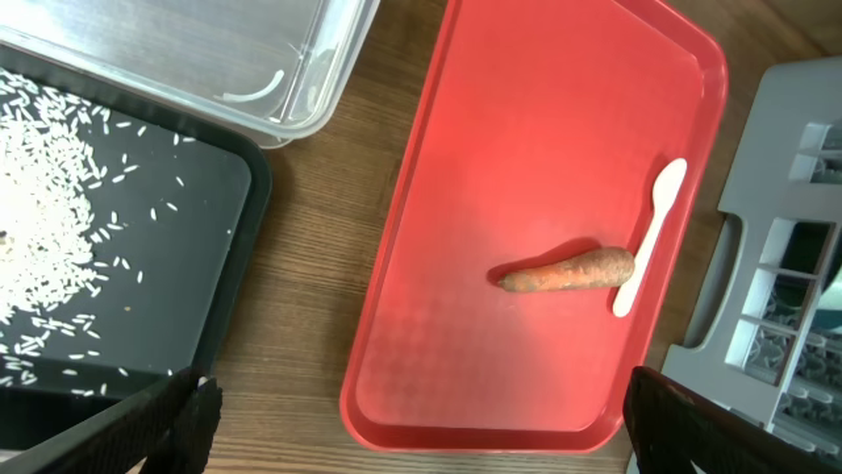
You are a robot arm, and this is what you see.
(1) If the robot's rightward approach in the camera view was meant to end in line with the orange carrot, which error did it make, stopped short or overshot?
Solution: Stopped short
(2) Is the horizontal gap from the black tray at (x=159, y=307) to the right edge bigger than half the image width?
Solution: Yes
(3) Would turning the camera right reduce the error in centring the orange carrot?
Solution: Yes
